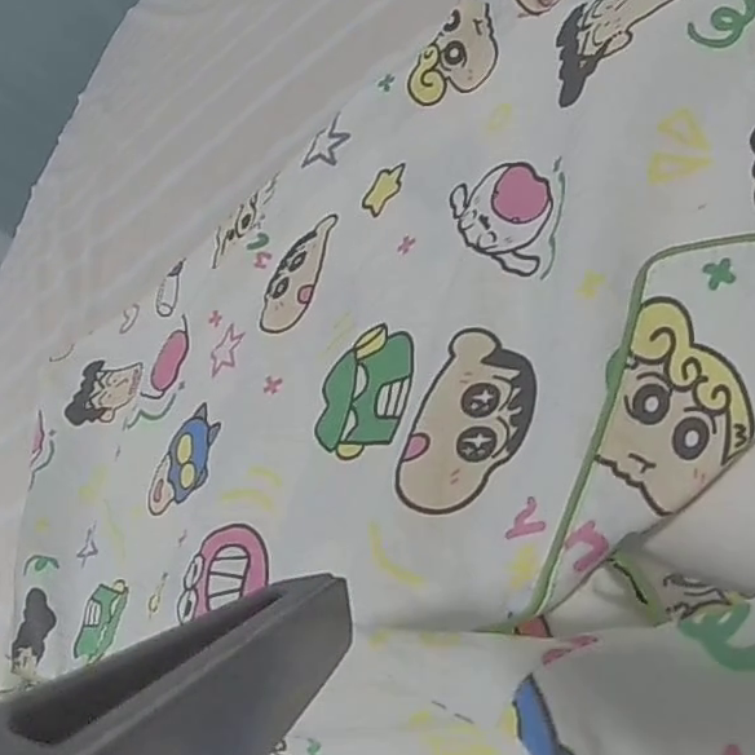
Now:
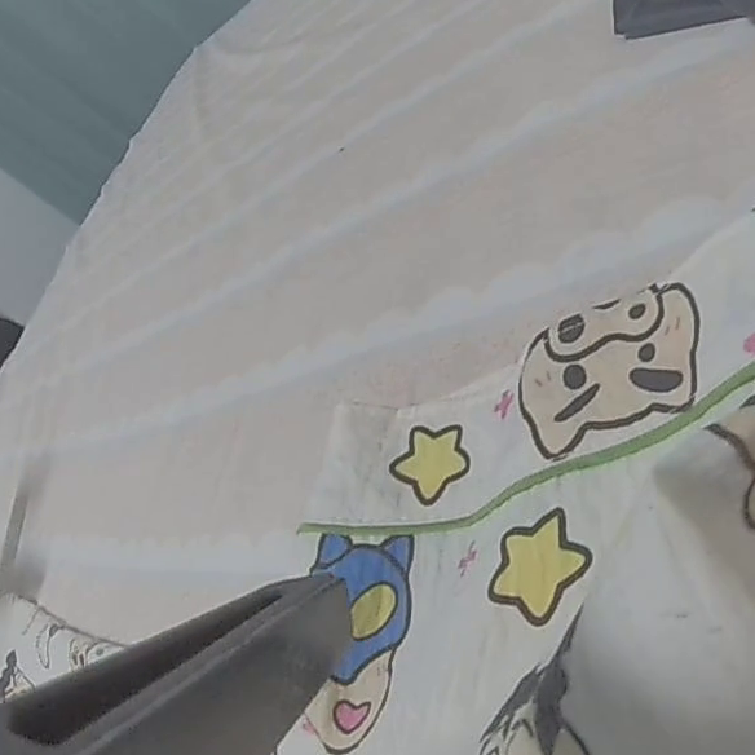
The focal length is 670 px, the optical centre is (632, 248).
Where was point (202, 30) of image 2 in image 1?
[130, 7]
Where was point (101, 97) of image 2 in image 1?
[30, 92]
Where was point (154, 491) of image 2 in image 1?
[279, 125]
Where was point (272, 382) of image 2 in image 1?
[387, 6]
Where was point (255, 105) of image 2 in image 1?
out of view
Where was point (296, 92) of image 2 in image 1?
out of view
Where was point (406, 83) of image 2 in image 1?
out of view
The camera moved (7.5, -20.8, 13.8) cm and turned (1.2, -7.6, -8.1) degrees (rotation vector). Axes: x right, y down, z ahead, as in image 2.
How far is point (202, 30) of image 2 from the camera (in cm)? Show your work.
In image 1: (130, 7)
Lens distortion: too large to triangulate
Depth by eye ≈ 145.6 cm
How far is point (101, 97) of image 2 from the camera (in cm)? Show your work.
In image 1: (30, 92)
Lens distortion: too large to triangulate
Depth by eye ≈ 157.0 cm
